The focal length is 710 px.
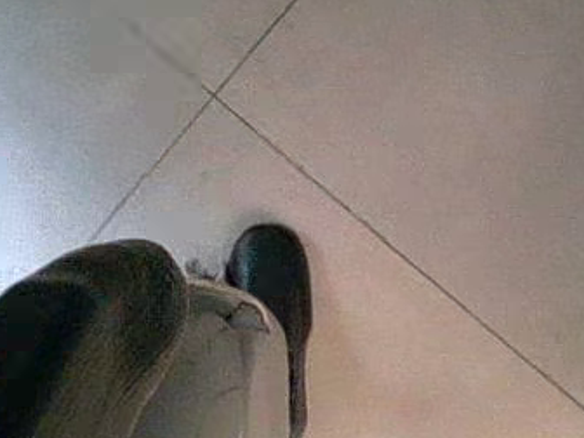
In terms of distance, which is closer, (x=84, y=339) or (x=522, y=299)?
(x=84, y=339)

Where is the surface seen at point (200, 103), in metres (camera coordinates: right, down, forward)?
(-0.080, -0.103, 0.638)

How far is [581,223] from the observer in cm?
60.0

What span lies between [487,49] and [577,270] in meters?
0.21

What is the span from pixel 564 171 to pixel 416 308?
0.18 meters

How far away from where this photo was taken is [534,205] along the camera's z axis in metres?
0.60

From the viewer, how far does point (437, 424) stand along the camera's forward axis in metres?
0.62

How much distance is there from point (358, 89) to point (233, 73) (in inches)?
4.42

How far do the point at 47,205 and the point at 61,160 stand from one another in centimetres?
4.2

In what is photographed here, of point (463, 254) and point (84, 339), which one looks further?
point (463, 254)

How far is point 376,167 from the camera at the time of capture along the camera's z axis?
2.041 feet

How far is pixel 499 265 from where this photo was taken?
0.61 meters

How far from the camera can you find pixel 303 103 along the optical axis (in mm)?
627

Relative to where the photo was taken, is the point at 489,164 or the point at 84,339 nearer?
the point at 84,339

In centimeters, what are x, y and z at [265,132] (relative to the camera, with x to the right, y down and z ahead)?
(-2.3, -7.7, 63.3)

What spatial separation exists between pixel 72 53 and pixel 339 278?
0.31 meters

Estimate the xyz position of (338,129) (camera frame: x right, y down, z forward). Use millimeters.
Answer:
(42, -80, 625)

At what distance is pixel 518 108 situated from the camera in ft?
1.98

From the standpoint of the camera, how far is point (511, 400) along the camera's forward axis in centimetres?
61.5

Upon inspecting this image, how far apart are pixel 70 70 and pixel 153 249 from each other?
59.5 centimetres

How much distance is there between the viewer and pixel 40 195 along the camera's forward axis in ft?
2.16
